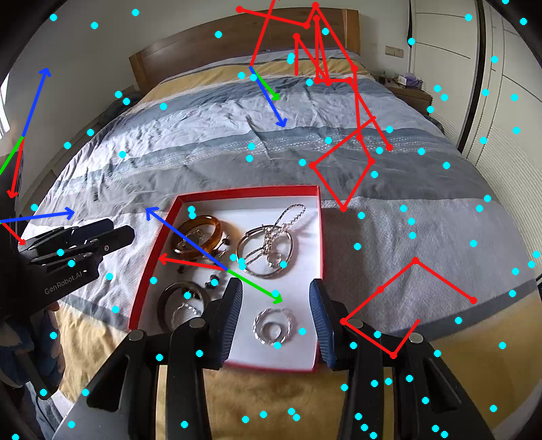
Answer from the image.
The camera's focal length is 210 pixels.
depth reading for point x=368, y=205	27 centimeters.
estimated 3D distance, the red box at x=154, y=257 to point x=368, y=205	29 centimeters.
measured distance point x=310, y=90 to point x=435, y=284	76 centimeters.
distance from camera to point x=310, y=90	66 centimeters.
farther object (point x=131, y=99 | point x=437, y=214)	Point x=131, y=99.
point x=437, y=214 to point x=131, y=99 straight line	215 centimeters.
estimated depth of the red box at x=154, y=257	23 centimeters.
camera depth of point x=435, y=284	19 centimeters.
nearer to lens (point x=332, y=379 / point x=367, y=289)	Point x=332, y=379.
